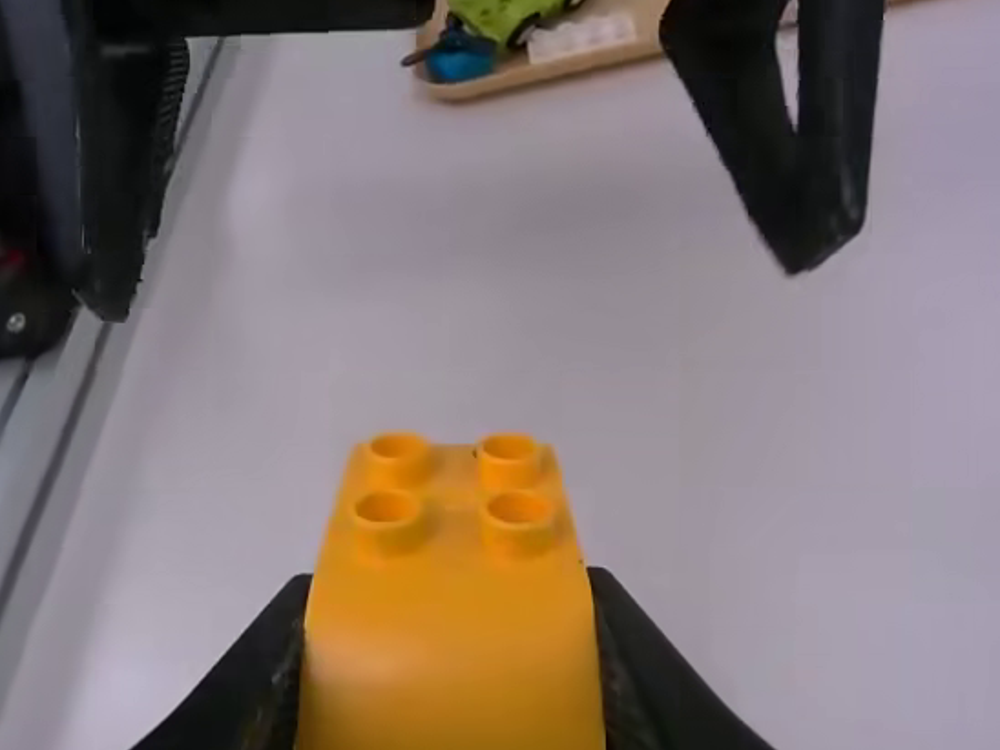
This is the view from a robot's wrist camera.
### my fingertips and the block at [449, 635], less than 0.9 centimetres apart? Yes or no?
No.

